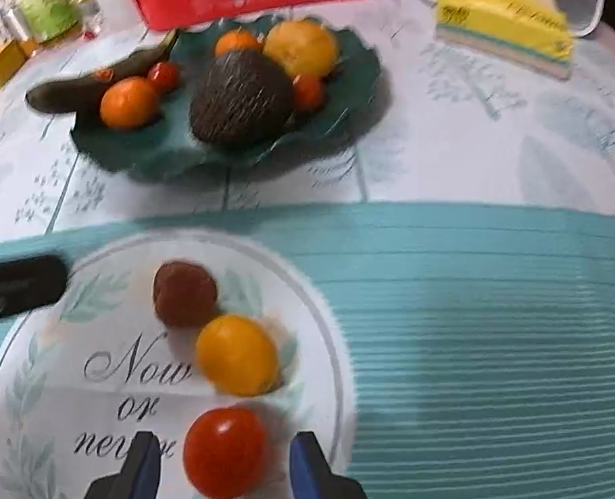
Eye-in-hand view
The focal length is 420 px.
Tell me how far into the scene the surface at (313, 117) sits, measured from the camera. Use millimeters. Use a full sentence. Seen from the camera, the surface at (313, 117) lies at a depth of 268 millimeters.
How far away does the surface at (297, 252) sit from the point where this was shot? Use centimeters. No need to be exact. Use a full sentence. The range from the camera to the surface at (297, 252) is 21 centimeters.
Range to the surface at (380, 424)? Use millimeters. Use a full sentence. From the viewpoint of this photo, the surface at (380, 424) is 157 millimeters away.
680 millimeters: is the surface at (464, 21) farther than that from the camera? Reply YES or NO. NO
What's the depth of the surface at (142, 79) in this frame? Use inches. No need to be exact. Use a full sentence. The range from the camera to the surface at (142, 79) is 11 inches.
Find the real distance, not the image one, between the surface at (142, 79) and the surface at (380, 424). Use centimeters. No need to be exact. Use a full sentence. The estimated distance from the surface at (380, 424) to the surface at (142, 79) is 29 centimeters.
